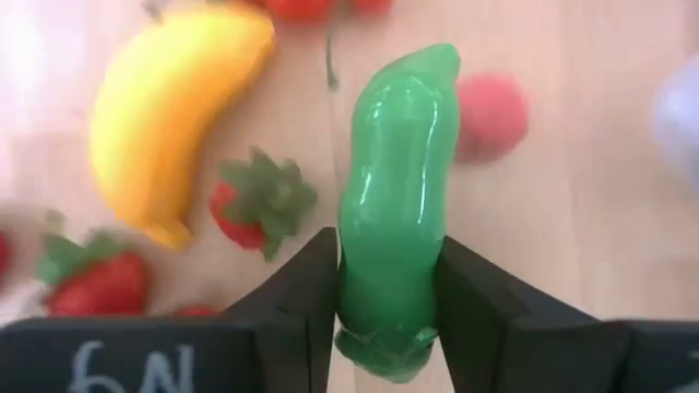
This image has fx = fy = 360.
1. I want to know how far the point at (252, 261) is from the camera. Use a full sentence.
Looking through the camera, the point at (252, 261) is about 5.9in away.
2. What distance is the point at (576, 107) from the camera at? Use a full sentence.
Relative to the camera, the point at (576, 107) sits at a depth of 5.7in.
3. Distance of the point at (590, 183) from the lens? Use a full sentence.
The scene depth at the point at (590, 183) is 5.6in.
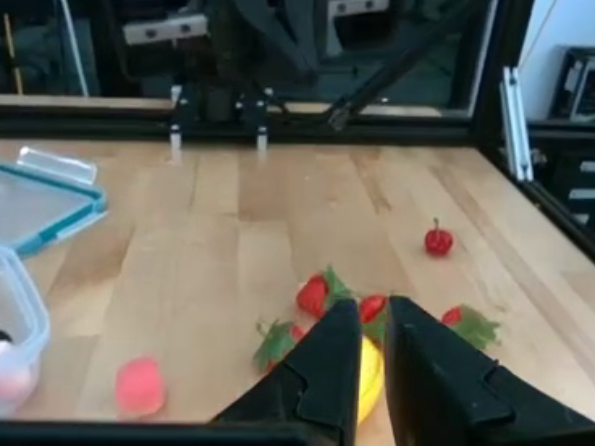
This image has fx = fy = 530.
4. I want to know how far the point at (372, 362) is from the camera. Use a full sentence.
Looking through the camera, the point at (372, 362) is about 12.3in away.
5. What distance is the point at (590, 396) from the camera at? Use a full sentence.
Relative to the camera, the point at (590, 396) sits at a depth of 12.9in.
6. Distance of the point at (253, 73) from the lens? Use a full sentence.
The scene depth at the point at (253, 73) is 12.3in.
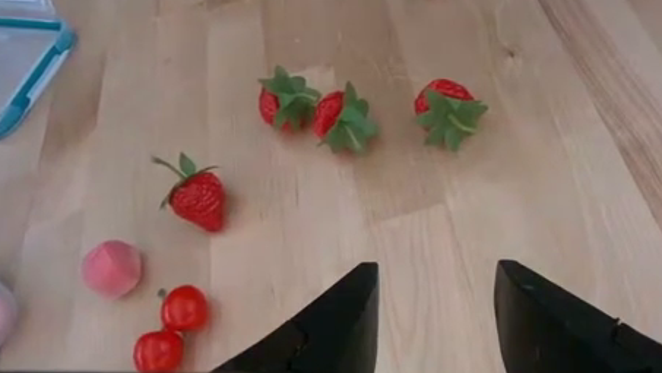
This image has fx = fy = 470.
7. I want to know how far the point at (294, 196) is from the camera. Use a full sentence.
Looking through the camera, the point at (294, 196) is about 11.3in away.
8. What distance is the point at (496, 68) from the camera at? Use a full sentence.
Relative to the camera, the point at (496, 68) sits at a depth of 11.2in.
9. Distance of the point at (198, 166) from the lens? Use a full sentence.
The scene depth at the point at (198, 166) is 12.8in.
